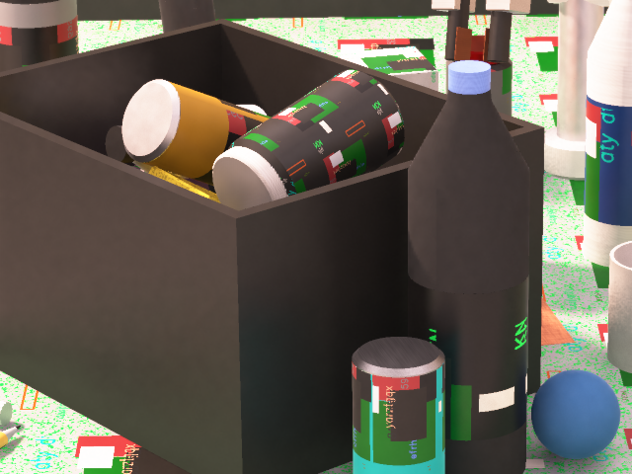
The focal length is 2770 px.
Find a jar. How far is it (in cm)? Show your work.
Location: (312, 143)
Opposite edges: (281, 110), (329, 184)
Size in the image = √((329 − 281)² + (184 − 110)²) = 88 px
Actual size ≈ 6.9 cm
Depth = focal length × actual size ÷ size in the image = 2770 × 6.9 ÷ 88 = 217.2 cm
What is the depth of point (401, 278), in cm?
206.5
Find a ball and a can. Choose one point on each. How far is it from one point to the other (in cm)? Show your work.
Ball: at (576, 414), depth ≈ 204.3 cm
Can: at (183, 128), depth ≈ 211.3 cm
Difference across the image ≈ 36.2 cm
Depth difference = 211.3 − 204.3 = 7.0 cm
Straight-line distance = √(difference across the image² + depth difference²) = √(36.2² + 7.0²) = 36.9 cm
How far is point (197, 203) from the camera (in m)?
1.976
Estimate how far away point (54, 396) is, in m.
2.194
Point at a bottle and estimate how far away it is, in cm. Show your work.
Location: (473, 273)
Opposite edges: (408, 267), (528, 267)
Size in the image = 528 − 408 = 120 px
Actual size ≈ 8.7 cm
Depth = focal length × actual size ÷ size in the image = 2770 × 8.7 ÷ 120 = 200.8 cm
